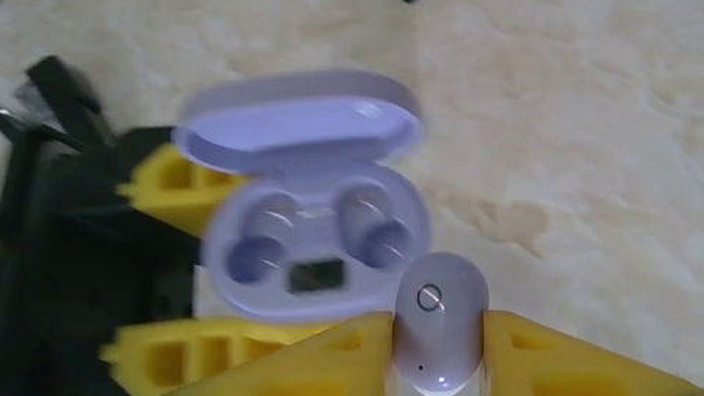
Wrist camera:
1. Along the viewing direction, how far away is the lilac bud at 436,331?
The lilac bud at 436,331 sits about 8.9cm away.
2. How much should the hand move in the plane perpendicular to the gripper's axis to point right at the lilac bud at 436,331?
0.0cm left and 0.5cm up should do it.
